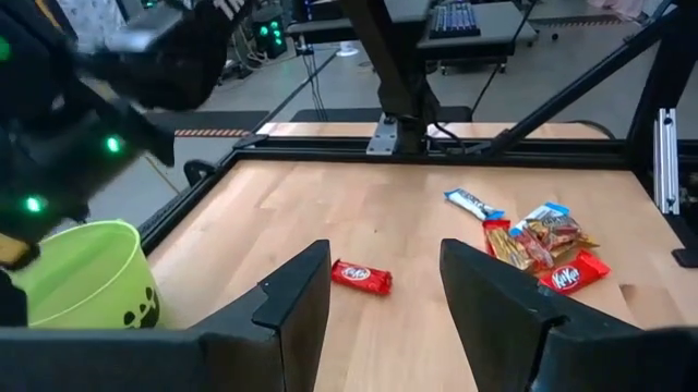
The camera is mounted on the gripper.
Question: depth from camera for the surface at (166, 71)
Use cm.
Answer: It's 23.6 centimeters away.

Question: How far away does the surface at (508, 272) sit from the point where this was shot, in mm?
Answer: About 80 millimeters from the camera.

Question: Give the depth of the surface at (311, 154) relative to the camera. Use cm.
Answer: Somewhere near 71.3 centimeters.

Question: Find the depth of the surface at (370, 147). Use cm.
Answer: Close to 68.7 centimeters.

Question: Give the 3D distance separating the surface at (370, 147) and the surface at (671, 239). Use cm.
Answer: They're about 46.8 centimeters apart.

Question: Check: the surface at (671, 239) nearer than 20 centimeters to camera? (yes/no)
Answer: no

